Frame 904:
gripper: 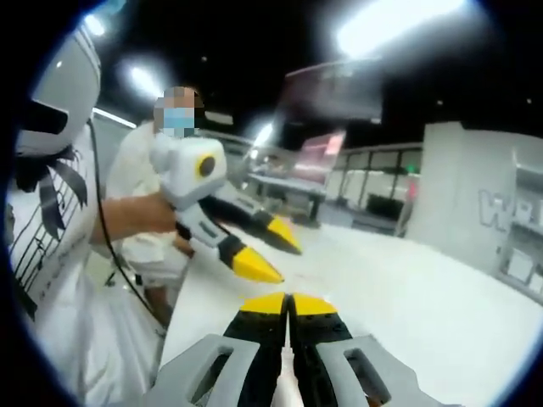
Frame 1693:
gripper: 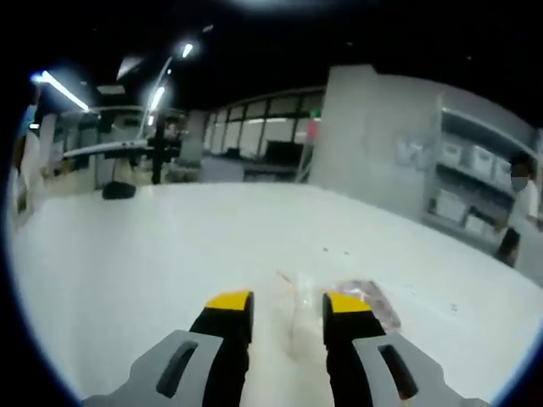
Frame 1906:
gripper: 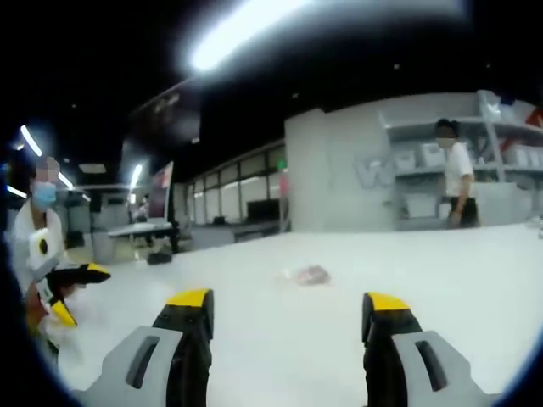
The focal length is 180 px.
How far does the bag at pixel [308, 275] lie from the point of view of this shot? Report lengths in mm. 355
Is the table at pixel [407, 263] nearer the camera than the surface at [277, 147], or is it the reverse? table at pixel [407, 263]
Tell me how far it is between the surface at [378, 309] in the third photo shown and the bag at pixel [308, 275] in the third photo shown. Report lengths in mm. 282
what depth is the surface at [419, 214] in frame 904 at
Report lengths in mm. 2360
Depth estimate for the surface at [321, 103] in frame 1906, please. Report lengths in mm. 3217
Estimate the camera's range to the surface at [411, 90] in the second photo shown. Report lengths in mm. 1862
